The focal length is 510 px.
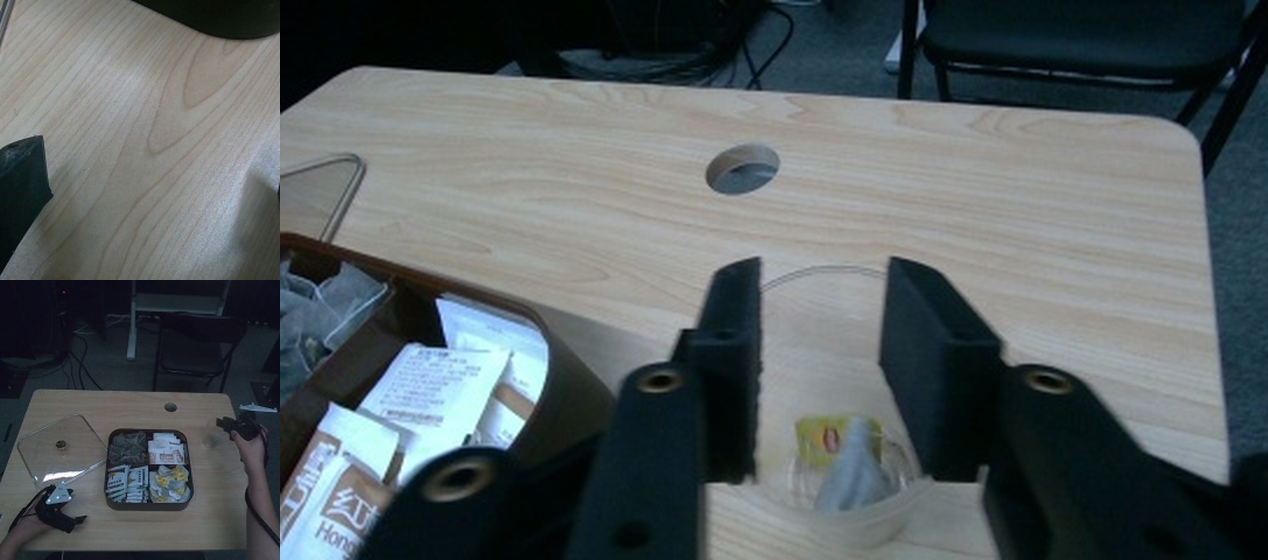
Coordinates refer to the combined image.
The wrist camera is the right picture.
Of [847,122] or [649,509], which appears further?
[847,122]

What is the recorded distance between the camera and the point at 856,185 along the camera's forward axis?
0.302 meters

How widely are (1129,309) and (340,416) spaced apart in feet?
1.150

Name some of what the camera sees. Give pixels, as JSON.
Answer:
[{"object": "yellow tag", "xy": [815, 440]}, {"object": "clear cup", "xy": [840, 495]}]

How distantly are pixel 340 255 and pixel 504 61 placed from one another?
149.2cm

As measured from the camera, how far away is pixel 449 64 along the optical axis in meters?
1.297

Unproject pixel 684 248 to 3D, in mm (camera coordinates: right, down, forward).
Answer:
(-52, -18, 299)

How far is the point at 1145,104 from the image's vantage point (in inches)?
43.04

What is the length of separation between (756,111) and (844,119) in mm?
69

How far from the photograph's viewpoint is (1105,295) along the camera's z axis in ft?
0.751

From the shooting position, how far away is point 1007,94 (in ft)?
3.847

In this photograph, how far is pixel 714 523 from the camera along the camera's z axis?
201 mm

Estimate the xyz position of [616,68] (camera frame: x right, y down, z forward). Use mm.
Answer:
(-500, -673, 1612)

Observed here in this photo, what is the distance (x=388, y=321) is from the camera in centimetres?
24.2

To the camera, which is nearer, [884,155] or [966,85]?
[884,155]

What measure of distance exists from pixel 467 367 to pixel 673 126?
22.4cm

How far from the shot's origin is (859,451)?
6.03 inches

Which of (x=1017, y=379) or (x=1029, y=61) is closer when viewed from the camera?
(x=1017, y=379)
